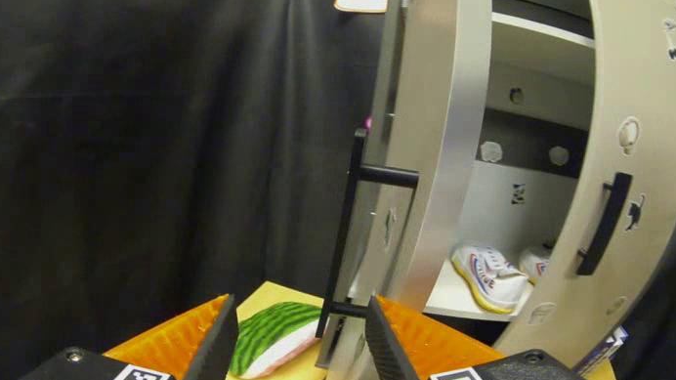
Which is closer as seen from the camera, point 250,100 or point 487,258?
point 487,258

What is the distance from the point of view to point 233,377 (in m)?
0.497

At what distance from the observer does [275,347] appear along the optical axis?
525 mm

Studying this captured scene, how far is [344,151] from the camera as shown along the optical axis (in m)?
0.837

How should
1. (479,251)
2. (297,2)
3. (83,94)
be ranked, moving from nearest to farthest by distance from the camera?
(83,94)
(479,251)
(297,2)

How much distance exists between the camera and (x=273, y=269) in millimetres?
1023

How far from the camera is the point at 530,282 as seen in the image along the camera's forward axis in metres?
0.458

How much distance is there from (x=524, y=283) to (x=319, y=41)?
0.799 m

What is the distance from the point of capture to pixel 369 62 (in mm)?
752

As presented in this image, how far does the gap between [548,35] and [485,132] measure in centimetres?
31.3

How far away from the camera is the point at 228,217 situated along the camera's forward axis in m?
0.777

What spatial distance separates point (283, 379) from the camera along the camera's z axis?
1.736 ft

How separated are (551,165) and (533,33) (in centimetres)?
36.7

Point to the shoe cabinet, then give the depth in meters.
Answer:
(542, 53), 0.371 meters

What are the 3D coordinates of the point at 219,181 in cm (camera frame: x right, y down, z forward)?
(-29.9, -2.2, 75.0)

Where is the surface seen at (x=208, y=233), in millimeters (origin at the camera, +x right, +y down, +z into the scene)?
(-336, 137, 763)

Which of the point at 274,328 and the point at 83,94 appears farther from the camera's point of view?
the point at 274,328

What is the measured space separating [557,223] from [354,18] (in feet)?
2.555
